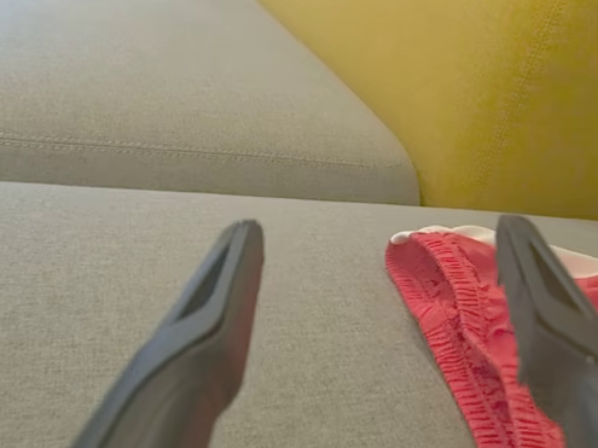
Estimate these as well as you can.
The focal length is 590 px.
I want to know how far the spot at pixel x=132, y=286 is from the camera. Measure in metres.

I'd estimate 0.330 m.

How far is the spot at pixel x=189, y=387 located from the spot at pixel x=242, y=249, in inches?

Roughly 1.0 in.

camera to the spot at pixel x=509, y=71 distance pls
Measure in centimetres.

Close to 65.7 cm.

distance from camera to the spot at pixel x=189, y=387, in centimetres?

Roughly 7.7 cm.

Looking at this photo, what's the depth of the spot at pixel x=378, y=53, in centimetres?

About 91.6 cm.

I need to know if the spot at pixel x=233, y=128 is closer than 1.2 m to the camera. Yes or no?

yes

